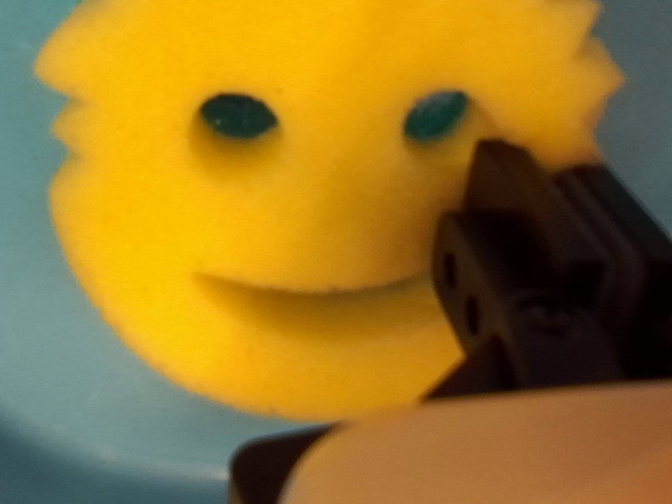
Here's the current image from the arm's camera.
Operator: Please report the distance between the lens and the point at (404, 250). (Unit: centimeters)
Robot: 16.1 centimeters
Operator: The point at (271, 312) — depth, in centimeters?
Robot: 16.5 centimeters
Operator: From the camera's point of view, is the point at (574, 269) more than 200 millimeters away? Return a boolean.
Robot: false
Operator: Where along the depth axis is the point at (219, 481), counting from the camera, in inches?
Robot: 10.2 inches
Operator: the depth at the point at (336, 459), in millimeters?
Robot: 77 millimeters
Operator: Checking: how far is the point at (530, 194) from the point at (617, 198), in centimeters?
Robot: 1.2 centimeters
